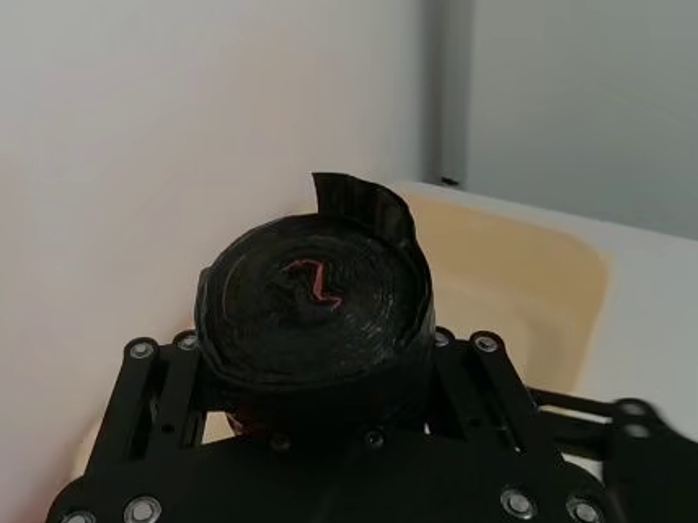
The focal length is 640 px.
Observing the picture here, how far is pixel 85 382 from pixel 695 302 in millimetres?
489

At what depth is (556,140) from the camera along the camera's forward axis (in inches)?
32.70

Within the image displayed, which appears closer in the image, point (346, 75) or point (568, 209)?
point (346, 75)

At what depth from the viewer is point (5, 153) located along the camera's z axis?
0.31 metres

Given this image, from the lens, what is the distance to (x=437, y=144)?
41.28 inches

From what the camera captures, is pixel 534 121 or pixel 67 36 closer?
pixel 67 36

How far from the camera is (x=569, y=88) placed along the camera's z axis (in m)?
0.79

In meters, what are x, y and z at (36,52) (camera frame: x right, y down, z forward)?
(-0.162, -0.108, 0.315)

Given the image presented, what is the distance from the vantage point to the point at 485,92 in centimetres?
82.5

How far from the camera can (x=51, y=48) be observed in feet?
1.06

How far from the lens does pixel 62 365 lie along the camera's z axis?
15.33 inches

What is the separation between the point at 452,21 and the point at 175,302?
20.27 inches

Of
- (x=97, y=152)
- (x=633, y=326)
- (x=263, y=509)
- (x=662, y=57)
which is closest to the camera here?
(x=263, y=509)

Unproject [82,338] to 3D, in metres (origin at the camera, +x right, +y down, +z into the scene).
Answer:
(-0.171, 0.049, 0.400)

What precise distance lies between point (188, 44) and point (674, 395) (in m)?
0.43

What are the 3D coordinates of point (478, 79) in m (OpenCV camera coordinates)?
(0.162, -0.231, 0.818)

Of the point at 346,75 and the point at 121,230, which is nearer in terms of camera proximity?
the point at 121,230

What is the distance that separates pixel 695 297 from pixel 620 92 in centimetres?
30.3

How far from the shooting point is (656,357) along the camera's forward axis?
0.53 m

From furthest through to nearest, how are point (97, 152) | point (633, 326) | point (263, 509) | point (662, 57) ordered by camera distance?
point (662, 57)
point (633, 326)
point (97, 152)
point (263, 509)

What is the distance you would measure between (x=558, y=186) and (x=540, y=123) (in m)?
0.10

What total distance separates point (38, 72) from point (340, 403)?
0.899 ft

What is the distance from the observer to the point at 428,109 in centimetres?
93.1
